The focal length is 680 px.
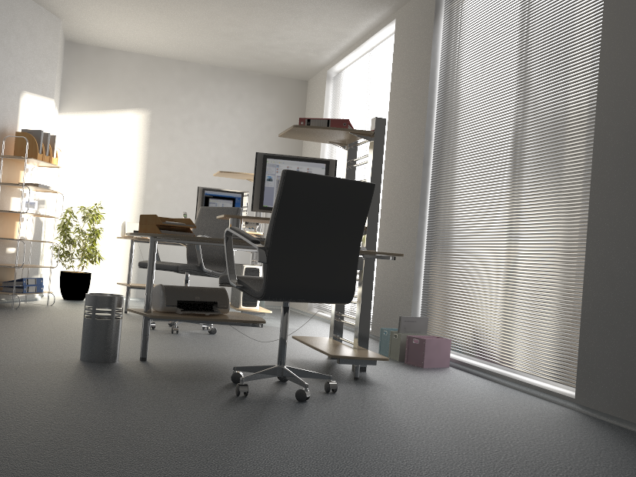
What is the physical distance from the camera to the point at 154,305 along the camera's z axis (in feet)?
13.2

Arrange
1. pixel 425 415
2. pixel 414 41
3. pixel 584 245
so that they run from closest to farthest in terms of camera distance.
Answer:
pixel 425 415 → pixel 584 245 → pixel 414 41

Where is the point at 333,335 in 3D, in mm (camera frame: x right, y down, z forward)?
(104, 652, 4601)

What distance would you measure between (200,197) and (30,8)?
2.48 m

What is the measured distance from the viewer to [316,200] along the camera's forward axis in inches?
122

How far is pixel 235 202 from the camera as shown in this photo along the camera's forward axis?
23.0 feet

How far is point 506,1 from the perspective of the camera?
15.2 ft

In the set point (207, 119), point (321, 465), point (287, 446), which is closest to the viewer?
point (321, 465)

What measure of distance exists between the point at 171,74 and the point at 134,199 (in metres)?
1.61

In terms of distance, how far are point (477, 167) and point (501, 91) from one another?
54 centimetres

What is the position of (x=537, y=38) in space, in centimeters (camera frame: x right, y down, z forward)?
(136, -124, 424)

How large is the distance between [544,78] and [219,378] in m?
2.60

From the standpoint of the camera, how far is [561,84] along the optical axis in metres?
3.97

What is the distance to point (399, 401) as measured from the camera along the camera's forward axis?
334 cm

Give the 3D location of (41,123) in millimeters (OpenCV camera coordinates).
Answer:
(-2858, -1190, 7071)

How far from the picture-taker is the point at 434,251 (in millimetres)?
5302

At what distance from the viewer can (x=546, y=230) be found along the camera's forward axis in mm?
3985

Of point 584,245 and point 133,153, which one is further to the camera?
point 133,153

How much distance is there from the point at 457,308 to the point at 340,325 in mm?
892

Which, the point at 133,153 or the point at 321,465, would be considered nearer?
the point at 321,465

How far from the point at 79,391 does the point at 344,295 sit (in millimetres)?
1273

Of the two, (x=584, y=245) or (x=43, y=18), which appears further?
(x=43, y=18)

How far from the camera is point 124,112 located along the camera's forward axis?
825 centimetres
